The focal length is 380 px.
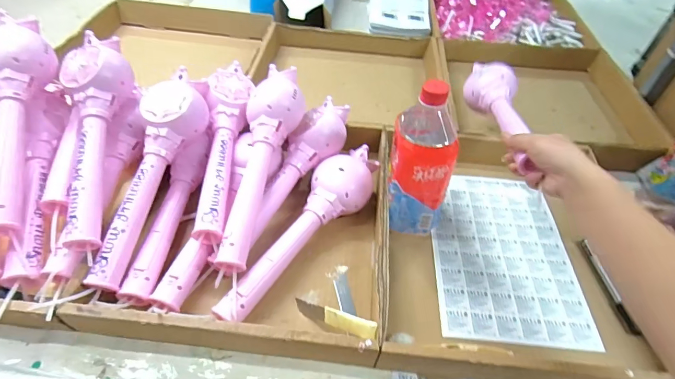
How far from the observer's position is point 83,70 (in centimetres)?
49.6

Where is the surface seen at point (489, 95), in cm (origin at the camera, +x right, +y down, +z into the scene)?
(24.8, -15.4, 62.0)

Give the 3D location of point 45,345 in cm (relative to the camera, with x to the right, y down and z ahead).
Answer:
(-32.7, 17.5, 42.5)

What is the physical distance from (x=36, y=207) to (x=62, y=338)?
0.161 metres

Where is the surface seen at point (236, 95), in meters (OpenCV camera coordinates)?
(-0.152, -0.141, 0.570)

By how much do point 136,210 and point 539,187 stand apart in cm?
49.7

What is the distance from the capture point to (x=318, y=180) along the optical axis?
53.6 centimetres

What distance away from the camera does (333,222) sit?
1.913 feet

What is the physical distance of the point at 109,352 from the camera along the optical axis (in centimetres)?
42.5

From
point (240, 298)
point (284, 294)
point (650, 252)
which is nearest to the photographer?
point (650, 252)

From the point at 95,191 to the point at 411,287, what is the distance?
0.412 meters

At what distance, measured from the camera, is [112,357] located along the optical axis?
422 millimetres

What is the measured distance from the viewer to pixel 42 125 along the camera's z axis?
0.517 metres

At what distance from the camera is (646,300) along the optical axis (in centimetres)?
31.4

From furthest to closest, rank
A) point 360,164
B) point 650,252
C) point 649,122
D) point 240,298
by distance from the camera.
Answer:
point 649,122 → point 360,164 → point 240,298 → point 650,252

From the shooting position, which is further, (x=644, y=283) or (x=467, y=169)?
(x=467, y=169)

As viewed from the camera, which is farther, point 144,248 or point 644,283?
point 144,248

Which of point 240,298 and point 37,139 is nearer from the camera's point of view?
point 240,298

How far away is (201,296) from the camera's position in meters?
0.472

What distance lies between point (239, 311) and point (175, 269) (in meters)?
0.094

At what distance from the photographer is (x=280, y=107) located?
0.524m

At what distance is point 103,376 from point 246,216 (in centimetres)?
22.5

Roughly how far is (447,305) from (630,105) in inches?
23.69
